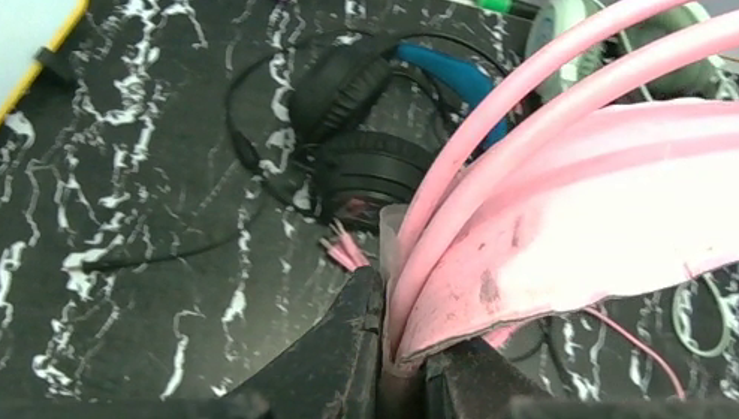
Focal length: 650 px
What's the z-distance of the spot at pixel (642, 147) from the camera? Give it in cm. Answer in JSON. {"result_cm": 10.1}
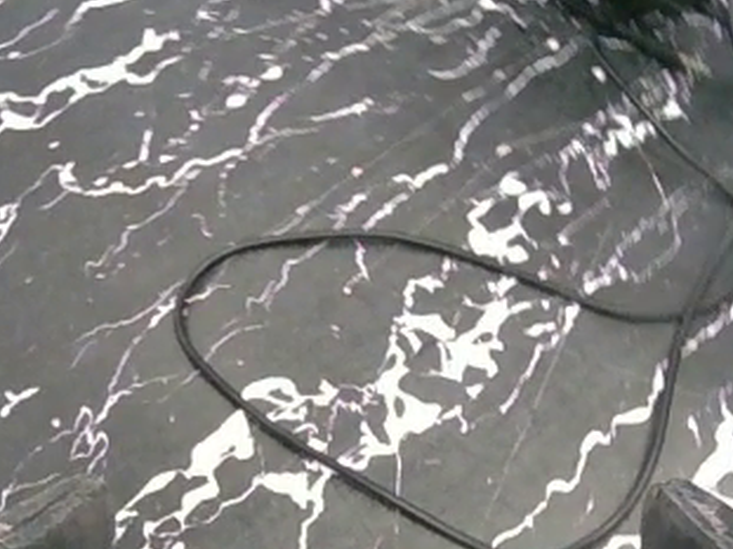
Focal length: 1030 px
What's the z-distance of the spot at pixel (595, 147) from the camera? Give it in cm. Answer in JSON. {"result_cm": 44.1}
